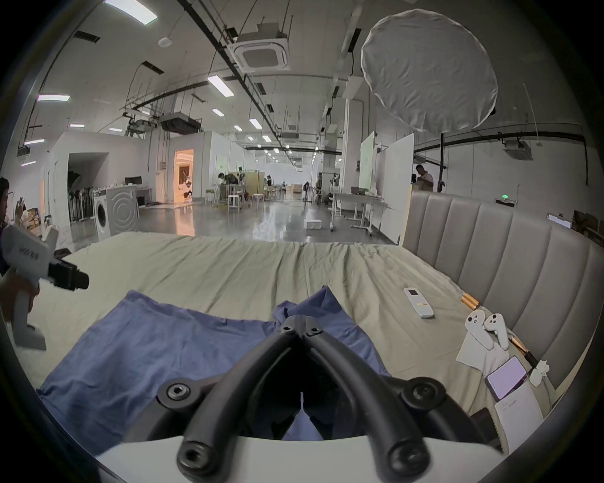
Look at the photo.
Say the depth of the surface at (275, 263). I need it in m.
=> 0.673 m.
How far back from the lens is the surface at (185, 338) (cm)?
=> 27.7 cm.
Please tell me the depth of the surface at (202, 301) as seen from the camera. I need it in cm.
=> 40.5 cm.
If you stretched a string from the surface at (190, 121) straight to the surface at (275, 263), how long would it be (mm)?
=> 7491 mm.
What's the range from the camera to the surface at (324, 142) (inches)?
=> 261.8 in.
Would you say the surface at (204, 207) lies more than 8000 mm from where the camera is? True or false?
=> False.
